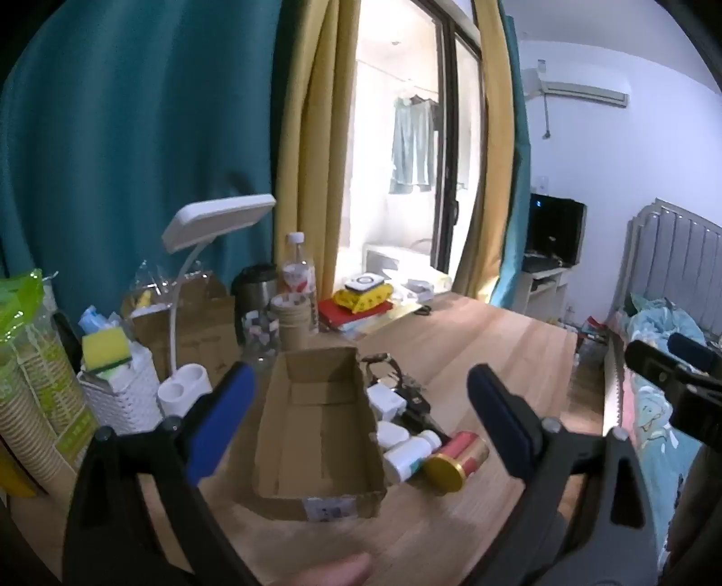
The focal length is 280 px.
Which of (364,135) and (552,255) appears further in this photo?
(364,135)

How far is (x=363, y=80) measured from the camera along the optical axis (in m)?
1.63

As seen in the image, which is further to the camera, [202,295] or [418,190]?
[418,190]

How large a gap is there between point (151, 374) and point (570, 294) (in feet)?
8.12

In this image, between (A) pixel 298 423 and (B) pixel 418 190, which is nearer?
(A) pixel 298 423

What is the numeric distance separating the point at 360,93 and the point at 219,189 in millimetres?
1833

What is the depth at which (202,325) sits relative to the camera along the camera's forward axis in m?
0.35

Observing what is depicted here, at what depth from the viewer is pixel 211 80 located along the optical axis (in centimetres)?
32.8

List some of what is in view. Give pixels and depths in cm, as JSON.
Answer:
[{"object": "cardboard box", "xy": [316, 428], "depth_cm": 34.7}, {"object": "white bottle", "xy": [409, 455], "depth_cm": 26.9}]

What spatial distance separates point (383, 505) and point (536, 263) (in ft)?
4.91

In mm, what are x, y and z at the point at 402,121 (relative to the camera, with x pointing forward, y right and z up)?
(1836, 336, 1315)

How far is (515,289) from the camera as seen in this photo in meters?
1.14

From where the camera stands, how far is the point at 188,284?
393 mm

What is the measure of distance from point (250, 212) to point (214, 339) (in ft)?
0.74

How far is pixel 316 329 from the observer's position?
611mm

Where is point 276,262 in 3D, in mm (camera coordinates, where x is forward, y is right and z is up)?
(547, -169, 57)

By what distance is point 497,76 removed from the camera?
3.097 feet

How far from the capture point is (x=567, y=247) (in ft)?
4.81
